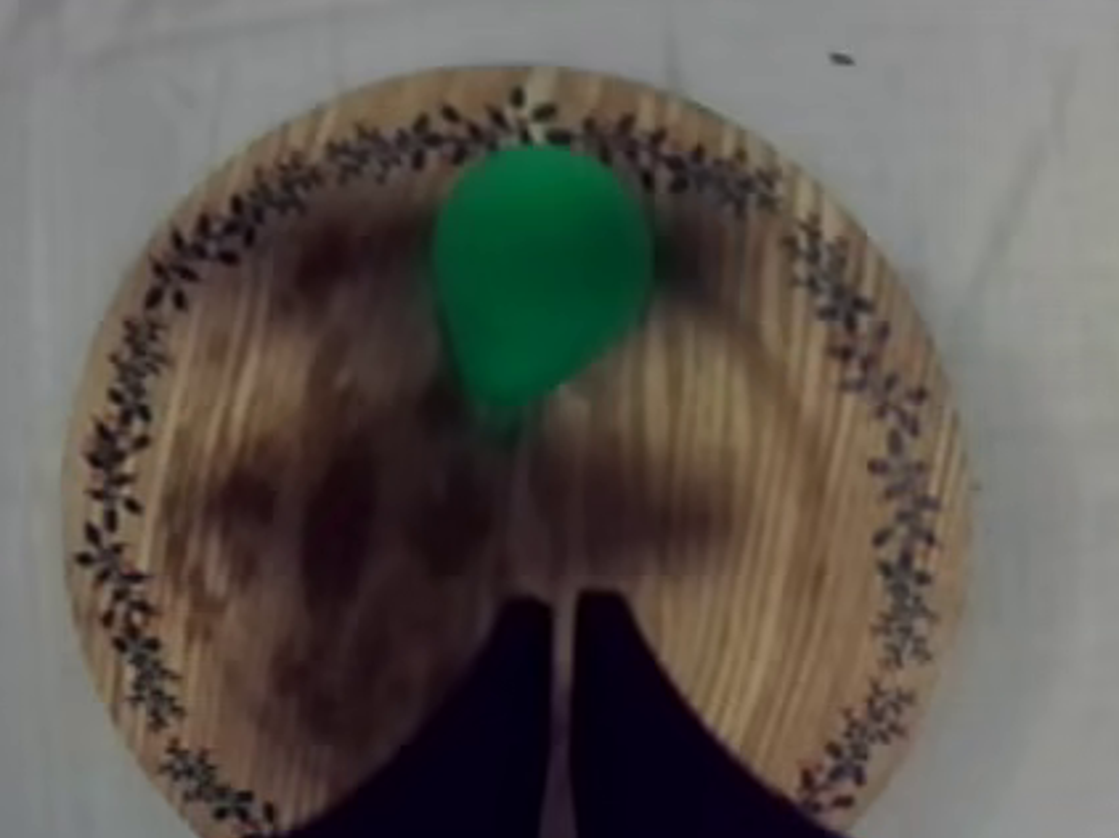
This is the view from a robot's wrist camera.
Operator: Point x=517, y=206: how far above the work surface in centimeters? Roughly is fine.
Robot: 6 centimetres.
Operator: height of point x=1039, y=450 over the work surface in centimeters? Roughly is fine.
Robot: 0 centimetres.
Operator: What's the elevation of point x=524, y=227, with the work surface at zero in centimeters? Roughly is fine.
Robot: 6 centimetres.
